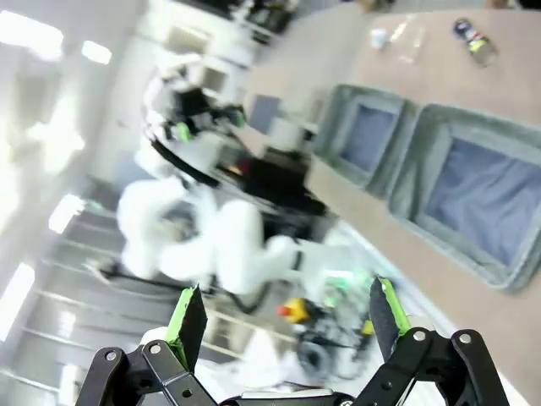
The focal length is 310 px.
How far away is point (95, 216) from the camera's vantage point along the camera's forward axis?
4.56 meters

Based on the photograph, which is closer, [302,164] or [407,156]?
[407,156]

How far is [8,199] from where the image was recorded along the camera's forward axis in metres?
1.97

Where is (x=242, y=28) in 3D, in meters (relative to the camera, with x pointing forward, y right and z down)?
(5.093, -0.525, -3.399)

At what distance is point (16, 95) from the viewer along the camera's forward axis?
5.571ft

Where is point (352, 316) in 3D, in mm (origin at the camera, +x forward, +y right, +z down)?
(836, 238, 307)

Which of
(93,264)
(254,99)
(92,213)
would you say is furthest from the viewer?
(92,213)

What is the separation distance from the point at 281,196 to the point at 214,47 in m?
4.54

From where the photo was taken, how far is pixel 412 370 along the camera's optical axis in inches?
3.04

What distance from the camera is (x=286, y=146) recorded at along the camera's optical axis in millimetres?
2257

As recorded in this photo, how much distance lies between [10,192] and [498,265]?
3040mm

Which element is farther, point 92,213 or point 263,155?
point 92,213

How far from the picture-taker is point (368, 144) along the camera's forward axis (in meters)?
0.73

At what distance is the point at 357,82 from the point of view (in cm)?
83.8

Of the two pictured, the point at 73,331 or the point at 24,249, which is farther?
the point at 73,331

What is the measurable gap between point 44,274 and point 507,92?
428.2cm

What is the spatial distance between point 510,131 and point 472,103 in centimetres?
14.5

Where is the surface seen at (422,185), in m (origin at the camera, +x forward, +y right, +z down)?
(0.534, 0.286, -0.046)

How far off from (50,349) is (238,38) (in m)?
5.75

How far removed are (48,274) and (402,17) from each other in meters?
4.16

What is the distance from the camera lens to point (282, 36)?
4.55 meters

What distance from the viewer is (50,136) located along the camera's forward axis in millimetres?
2660

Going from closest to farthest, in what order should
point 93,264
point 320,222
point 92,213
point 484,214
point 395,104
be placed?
point 484,214 → point 395,104 → point 93,264 → point 320,222 → point 92,213
